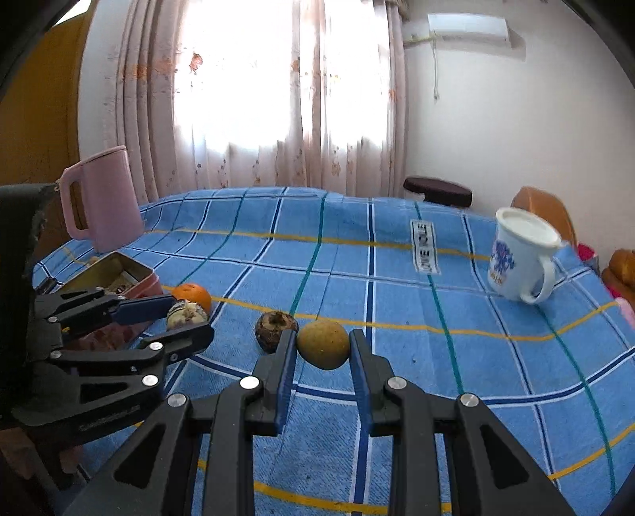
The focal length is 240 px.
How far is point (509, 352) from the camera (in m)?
0.176
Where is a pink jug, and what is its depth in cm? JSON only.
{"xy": [113, 217], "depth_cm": 36.4}
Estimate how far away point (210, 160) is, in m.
1.020
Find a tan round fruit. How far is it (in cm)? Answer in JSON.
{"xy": [322, 343], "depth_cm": 10.7}
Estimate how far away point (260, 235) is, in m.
0.384
